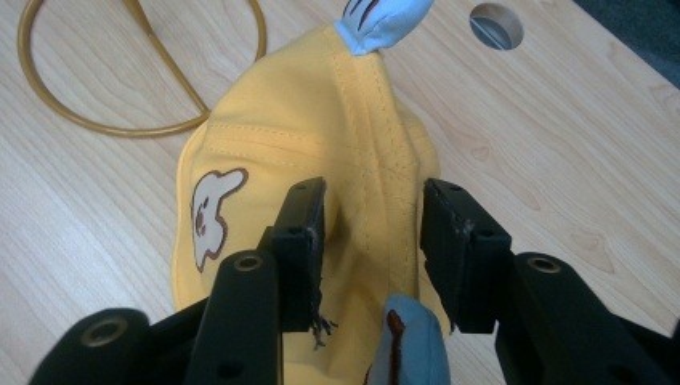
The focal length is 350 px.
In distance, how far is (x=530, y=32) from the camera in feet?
0.991

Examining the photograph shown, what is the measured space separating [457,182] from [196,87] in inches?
7.70

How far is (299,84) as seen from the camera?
12.0 centimetres

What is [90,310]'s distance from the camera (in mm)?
193

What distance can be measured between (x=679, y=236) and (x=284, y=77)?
321 millimetres

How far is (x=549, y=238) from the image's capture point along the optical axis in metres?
0.248

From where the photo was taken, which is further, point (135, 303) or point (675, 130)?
point (675, 130)

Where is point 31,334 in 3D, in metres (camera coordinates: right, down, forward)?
(-0.165, 0.076, 0.186)

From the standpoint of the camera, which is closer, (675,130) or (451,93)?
(451,93)

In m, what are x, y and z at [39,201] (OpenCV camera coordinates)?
(-0.178, 0.005, 0.206)

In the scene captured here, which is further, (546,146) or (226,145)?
(546,146)

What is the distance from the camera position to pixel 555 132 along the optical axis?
0.276 meters

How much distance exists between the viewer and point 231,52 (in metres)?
0.253

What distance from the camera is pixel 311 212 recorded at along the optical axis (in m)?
0.084

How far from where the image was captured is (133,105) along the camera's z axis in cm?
23.1

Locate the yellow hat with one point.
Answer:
(321, 137)

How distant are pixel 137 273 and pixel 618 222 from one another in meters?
0.335

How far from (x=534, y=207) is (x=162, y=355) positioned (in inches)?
10.25
